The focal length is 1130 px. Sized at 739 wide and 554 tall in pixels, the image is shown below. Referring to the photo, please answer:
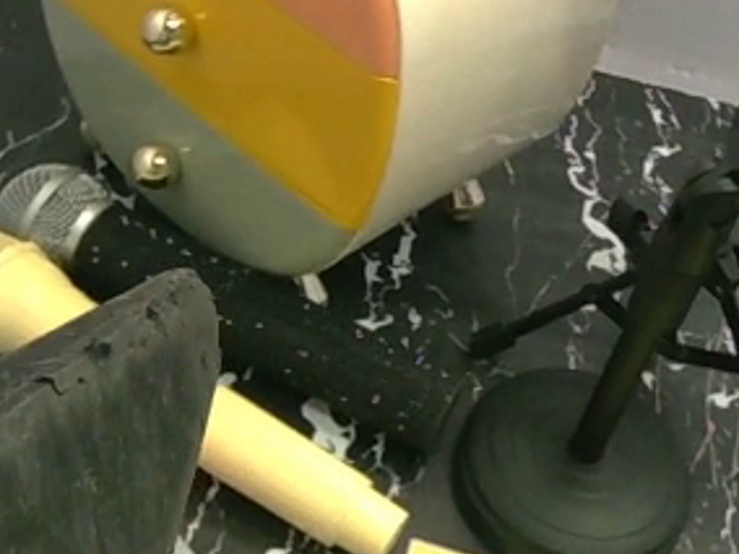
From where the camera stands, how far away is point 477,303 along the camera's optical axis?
23.70 inches

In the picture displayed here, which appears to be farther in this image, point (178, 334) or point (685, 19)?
point (685, 19)

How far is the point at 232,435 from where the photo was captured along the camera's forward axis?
0.485 metres

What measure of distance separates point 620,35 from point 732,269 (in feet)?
1.024

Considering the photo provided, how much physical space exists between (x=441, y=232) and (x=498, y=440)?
0.507 feet

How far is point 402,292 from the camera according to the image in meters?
0.599

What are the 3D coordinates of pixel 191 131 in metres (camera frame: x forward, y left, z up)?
(0.527, 0.078, 0.067)

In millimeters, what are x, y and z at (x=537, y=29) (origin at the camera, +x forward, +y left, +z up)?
(491, -75, 110)

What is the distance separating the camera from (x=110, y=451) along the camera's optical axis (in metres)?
0.123

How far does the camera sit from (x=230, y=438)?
48.5 cm

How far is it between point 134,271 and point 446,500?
173mm

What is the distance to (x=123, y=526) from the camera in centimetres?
12.8

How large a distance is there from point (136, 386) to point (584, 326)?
0.493 m

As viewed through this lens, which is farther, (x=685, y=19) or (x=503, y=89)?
(x=685, y=19)

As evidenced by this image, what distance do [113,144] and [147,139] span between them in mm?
34

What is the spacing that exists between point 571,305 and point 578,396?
0.048m

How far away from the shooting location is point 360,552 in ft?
1.559

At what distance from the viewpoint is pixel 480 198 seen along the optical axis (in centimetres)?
63.6

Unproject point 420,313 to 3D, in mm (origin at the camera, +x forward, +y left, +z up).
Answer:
(591, -28, -18)

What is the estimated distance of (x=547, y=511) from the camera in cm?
50.0

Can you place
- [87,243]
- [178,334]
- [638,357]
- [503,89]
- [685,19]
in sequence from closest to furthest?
[178,334], [638,357], [503,89], [87,243], [685,19]

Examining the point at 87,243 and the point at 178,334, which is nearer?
the point at 178,334

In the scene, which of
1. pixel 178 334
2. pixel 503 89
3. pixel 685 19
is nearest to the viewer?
pixel 178 334
